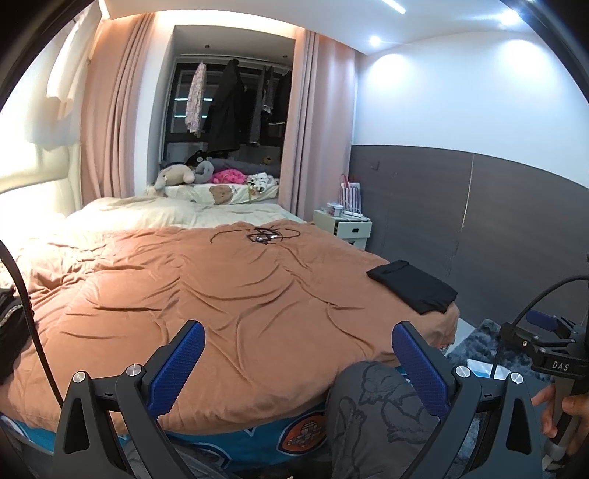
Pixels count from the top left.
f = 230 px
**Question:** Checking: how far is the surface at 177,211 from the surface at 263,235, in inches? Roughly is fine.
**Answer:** My estimate is 22 in.

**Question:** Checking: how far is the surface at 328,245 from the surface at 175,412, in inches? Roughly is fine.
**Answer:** My estimate is 34 in.

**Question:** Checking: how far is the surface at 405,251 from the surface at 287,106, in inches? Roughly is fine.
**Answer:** My estimate is 68 in.

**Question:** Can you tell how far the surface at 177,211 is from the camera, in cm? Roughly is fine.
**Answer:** It's roughly 118 cm from the lens.

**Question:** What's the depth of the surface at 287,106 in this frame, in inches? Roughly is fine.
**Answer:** Around 74 in.

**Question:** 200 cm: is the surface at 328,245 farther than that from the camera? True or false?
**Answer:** false

